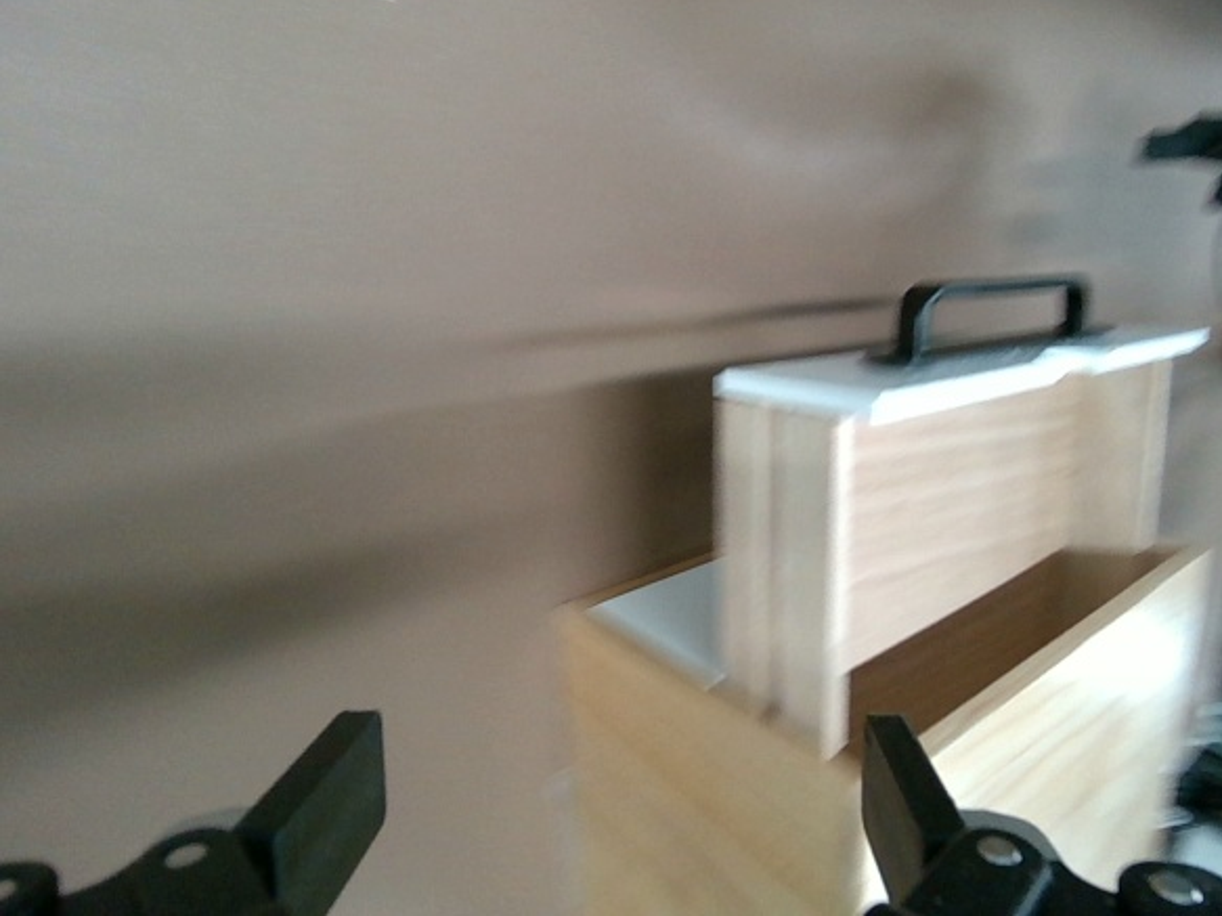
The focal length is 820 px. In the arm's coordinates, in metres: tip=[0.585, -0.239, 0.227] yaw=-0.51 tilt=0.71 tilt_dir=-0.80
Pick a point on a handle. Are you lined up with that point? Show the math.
Handle: pixel (919, 302)
Spot straight below the gripper: (300, 463)
Offset right in the image ≈ 0.216 m
Offset up in the image ≈ 0.058 m
Image right, in the arm's axes = (cos(yaw), sin(yaw)) = (cos(-0.51), sin(-0.51)) = (0.873, -0.488)
Image up, in the arm's axes = (-sin(yaw), cos(yaw)) = (0.488, 0.873)
Move = offset right × image right + offset up × image up = 0.216 × (0.873, -0.488) + 0.058 × (0.488, 0.873) = (0.217, -0.055) m
Target = tip + move = (0.585, -0.239) + (0.217, -0.055) = (0.802, -0.294) m
Distance to move = √(0.217² + (-0.055)²) = 0.224 m
Lined up (within 0.02 m)? 0.224 ≥ 0.02, so no
